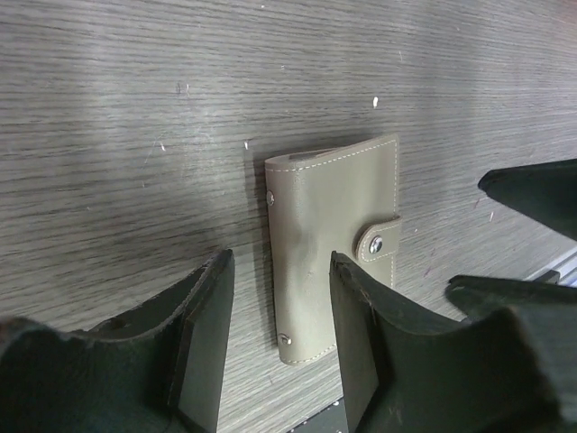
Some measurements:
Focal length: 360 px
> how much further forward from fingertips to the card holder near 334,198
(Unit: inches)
approximately 1.0 in
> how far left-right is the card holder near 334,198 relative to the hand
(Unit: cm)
2.3 cm to the right
